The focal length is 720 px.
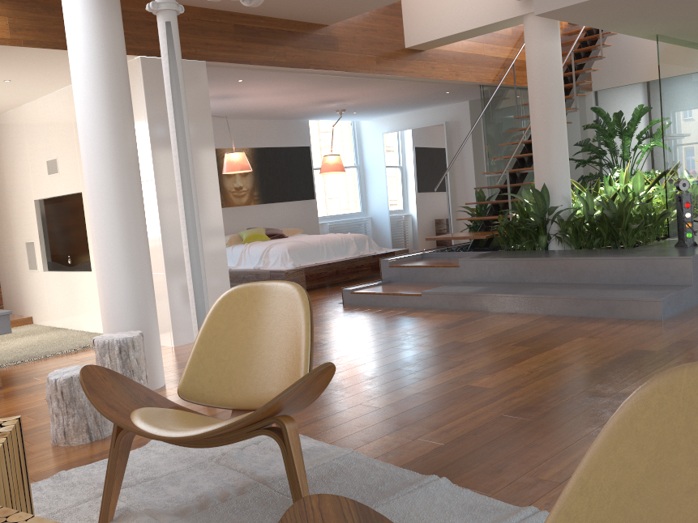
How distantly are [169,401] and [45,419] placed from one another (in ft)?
5.13

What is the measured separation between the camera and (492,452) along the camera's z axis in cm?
281

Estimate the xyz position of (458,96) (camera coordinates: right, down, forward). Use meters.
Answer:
(1.59, -2.39, 10.44)

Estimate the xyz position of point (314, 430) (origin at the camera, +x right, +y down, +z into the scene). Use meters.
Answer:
(-0.16, 0.77, 3.29)

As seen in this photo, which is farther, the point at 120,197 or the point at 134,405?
the point at 120,197

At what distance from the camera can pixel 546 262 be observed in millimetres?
6168

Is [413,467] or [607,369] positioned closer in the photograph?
[413,467]

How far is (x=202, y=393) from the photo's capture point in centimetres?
274

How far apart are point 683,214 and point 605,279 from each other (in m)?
0.87

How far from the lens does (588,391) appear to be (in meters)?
3.49

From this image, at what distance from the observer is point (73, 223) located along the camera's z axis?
22.1ft

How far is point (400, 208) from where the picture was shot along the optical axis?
1209 cm

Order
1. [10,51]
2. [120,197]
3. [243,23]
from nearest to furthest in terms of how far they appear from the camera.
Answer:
[120,197]
[10,51]
[243,23]

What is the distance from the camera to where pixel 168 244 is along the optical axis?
563 centimetres

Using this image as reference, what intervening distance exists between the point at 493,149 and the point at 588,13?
3.59 meters

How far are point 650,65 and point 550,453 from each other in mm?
8853

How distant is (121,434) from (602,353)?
9.38 feet

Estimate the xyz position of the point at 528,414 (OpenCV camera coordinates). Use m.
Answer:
(0.80, 0.69, 3.23)

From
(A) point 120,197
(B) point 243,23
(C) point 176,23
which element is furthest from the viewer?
(B) point 243,23

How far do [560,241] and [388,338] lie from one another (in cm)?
235

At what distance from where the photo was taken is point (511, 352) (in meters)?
4.44

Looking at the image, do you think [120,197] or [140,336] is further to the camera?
[120,197]

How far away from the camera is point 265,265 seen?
8793 millimetres
